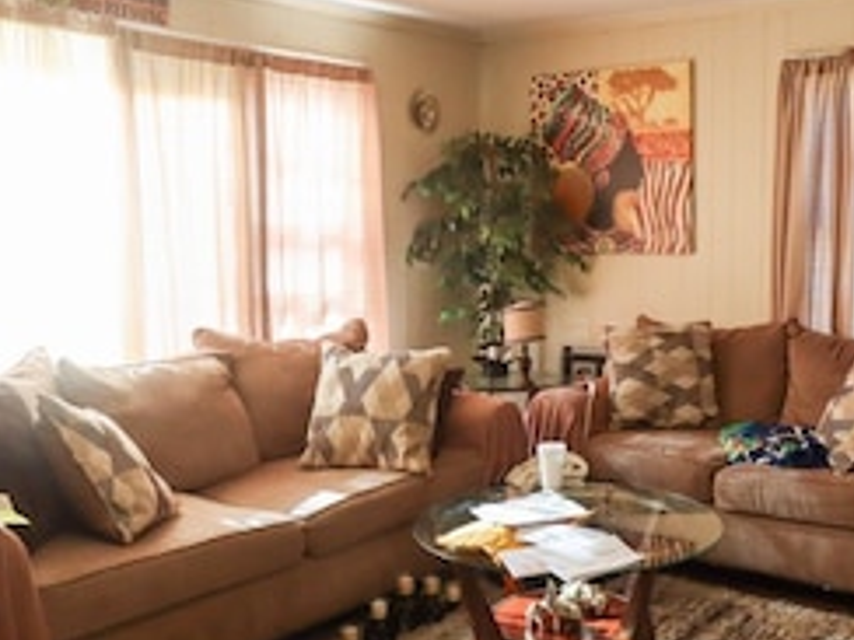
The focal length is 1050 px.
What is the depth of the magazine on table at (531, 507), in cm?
314.8
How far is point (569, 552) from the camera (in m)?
2.795
